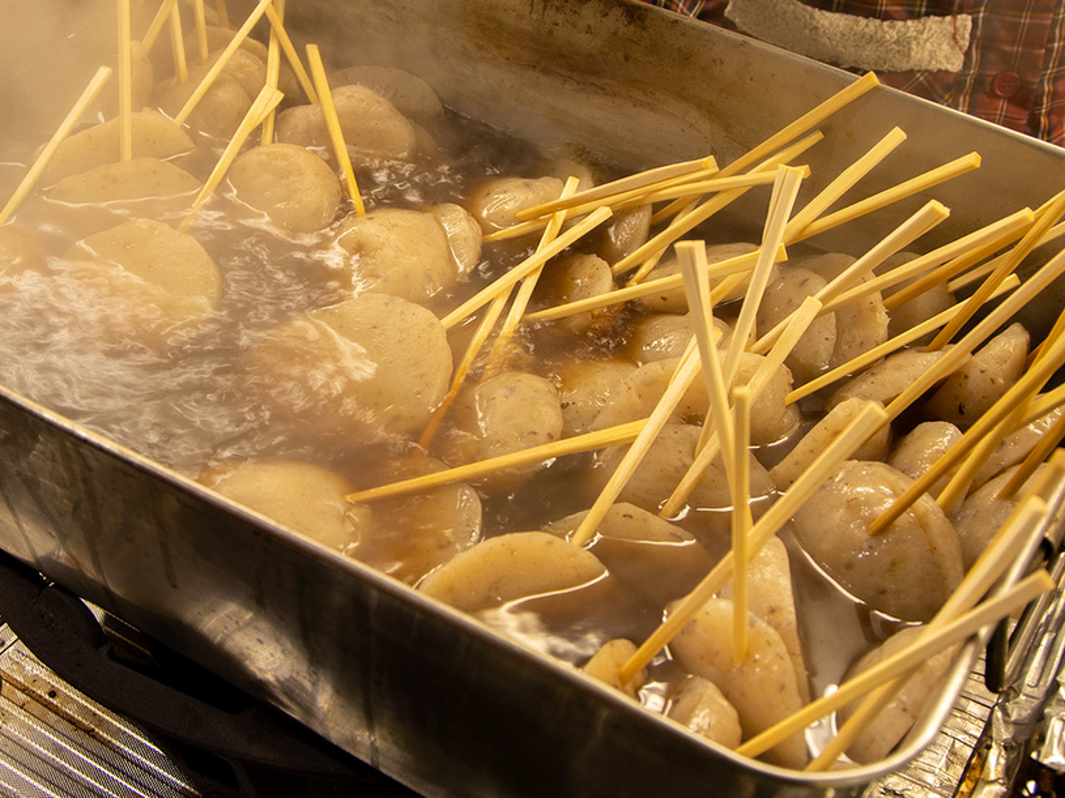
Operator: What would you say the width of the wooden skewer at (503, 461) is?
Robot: 0.7 centimeters
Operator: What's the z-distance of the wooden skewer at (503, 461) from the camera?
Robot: 68.1 centimeters
